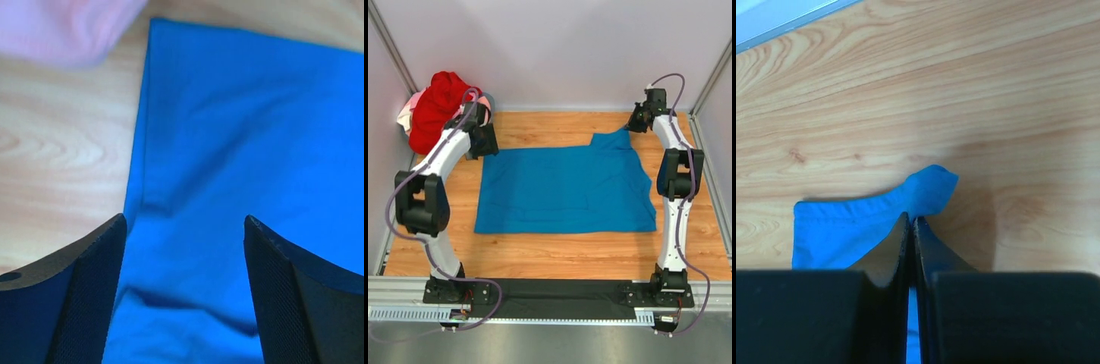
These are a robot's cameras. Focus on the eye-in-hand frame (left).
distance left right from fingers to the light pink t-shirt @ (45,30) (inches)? 2.6 inches left, more or less.
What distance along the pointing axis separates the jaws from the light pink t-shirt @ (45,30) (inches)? The light pink t-shirt @ (45,30): 2.5 inches.
